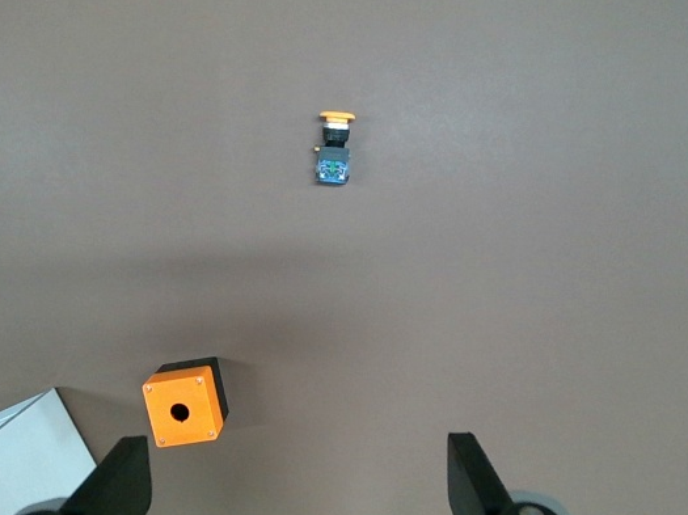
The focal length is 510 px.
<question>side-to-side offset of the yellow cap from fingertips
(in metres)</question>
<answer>Just about 0.016 meters right.</answer>
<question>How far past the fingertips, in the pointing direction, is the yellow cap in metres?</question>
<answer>I'd say 0.406 meters.</answer>
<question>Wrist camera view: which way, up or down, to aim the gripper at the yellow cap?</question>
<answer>Up, in its own frame.</answer>
